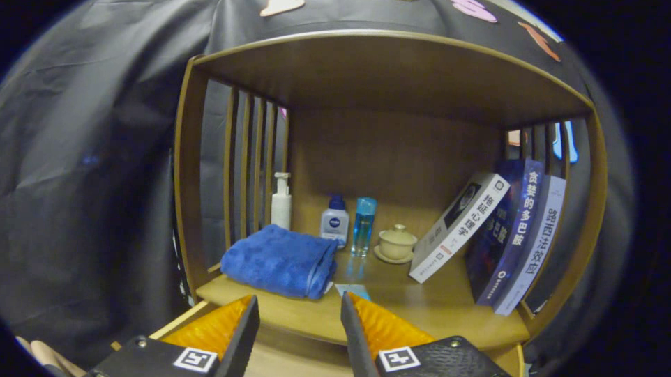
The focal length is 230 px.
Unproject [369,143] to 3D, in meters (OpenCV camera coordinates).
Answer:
(0.080, -0.119, 0.520)

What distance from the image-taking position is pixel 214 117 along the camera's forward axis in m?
0.62

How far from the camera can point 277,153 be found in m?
0.53

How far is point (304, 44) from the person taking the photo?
21.0cm

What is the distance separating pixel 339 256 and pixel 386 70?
15.82 inches

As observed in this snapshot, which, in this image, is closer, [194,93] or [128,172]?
[194,93]

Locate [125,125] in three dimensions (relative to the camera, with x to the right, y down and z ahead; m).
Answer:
(-0.549, -0.224, 0.397)

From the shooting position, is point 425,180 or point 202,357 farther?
point 425,180

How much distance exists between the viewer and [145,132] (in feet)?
1.54

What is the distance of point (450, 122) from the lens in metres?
0.47

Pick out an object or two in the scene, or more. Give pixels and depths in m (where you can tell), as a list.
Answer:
- shelf roof [390,69]: 0.265 m
- folded blue towel [280,260]: 0.303 m
- clear blue bottle [363,226]
- white pump bottle [281,203]: 0.483 m
- saucer [390,258]: 0.432 m
- blue cap [336,203]: 0.481 m

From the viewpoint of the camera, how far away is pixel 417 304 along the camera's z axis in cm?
29.3

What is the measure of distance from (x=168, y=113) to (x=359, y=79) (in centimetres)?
59.8

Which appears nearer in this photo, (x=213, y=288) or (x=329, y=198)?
(x=213, y=288)

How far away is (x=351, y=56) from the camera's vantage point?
23.8cm

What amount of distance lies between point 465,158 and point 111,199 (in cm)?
89.6

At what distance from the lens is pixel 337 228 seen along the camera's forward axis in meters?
0.48

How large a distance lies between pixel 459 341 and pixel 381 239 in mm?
386
